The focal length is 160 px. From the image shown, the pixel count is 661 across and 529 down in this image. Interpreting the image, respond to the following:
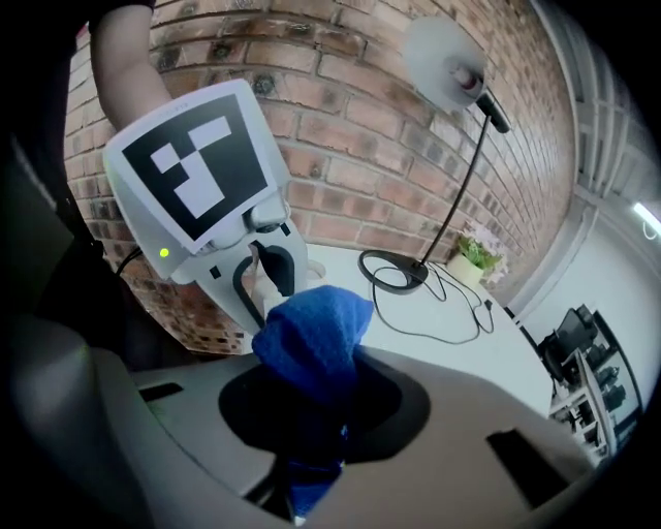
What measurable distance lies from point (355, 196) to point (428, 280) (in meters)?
0.290

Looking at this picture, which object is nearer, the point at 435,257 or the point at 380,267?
the point at 380,267

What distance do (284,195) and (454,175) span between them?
0.430m

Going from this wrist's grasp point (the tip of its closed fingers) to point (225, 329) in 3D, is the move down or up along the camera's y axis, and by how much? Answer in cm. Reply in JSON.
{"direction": "down", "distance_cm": 19.4}

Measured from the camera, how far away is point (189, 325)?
1.468 ft

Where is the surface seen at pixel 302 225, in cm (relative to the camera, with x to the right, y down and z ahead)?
(-5.8, -8.0, 32.8)

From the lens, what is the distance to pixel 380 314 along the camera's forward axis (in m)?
0.230

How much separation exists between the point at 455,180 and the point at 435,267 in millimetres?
281

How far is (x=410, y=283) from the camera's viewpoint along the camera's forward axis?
0.312 m

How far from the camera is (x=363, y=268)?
0.318 m

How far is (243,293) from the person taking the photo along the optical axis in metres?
0.121

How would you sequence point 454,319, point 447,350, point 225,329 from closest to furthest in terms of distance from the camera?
point 447,350 < point 454,319 < point 225,329

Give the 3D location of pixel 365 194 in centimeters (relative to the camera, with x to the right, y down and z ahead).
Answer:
(7.7, -14.5, 31.2)

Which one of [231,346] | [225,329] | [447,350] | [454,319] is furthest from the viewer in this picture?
[231,346]

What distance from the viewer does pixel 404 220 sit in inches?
14.70

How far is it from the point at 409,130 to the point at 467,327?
1.427 feet

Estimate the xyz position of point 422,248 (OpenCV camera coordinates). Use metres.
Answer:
(0.299, -0.046, 0.452)

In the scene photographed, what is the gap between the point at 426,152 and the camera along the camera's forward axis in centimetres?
26.9

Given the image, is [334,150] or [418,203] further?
[418,203]

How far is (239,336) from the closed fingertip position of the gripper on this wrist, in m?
0.602

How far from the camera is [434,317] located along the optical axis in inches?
10.34

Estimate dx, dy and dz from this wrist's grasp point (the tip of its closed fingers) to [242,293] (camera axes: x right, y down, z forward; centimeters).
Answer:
(-6.6, -2.7, 1.3)

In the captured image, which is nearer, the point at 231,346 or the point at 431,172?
the point at 431,172

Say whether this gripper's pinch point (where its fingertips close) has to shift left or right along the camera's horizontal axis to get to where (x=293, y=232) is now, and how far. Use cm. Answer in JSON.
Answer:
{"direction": "left", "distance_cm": 2.5}

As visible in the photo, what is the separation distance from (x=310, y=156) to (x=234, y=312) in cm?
27.0

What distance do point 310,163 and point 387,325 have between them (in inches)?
12.00

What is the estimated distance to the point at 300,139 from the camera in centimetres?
22.5
